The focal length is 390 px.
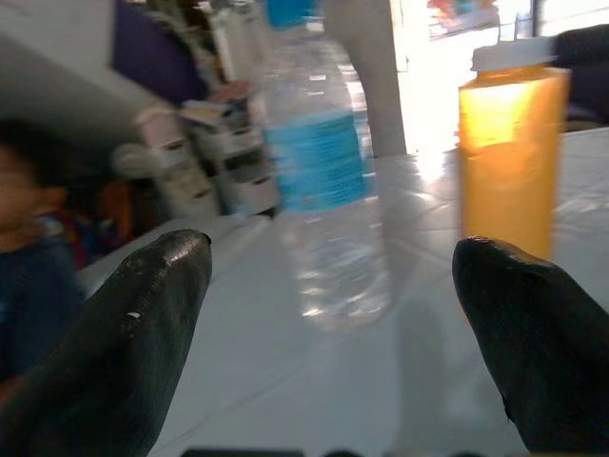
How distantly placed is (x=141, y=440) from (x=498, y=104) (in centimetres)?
19.6

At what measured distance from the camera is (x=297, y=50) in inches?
8.48

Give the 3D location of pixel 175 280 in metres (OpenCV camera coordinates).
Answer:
(-0.026, 0.010, 0.075)

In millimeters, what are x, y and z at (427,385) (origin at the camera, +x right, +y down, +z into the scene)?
(66, 88, 213)

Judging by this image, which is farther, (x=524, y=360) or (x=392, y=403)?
(x=392, y=403)

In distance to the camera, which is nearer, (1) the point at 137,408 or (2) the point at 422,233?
(1) the point at 137,408

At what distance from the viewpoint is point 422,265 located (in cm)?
33.6

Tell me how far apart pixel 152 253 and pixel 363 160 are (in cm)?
17.7

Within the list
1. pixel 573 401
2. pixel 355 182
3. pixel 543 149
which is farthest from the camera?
pixel 355 182

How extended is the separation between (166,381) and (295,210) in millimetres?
169

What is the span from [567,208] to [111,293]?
1.426ft

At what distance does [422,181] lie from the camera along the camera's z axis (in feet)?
1.848

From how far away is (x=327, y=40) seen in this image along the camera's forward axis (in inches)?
8.86

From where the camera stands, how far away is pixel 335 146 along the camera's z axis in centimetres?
22.0

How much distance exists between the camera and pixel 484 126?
0.193 metres

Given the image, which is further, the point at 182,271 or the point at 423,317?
the point at 423,317

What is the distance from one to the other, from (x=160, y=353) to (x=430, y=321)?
0.749ft

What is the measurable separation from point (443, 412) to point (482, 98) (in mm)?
158

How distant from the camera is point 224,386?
0.244 m

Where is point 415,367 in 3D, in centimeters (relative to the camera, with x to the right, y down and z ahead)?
(6.3, 8.3, 22.7)

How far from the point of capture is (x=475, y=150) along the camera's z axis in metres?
0.200

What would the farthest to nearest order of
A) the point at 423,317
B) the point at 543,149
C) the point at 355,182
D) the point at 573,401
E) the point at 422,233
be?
the point at 422,233, the point at 423,317, the point at 355,182, the point at 543,149, the point at 573,401

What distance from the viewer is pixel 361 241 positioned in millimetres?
249
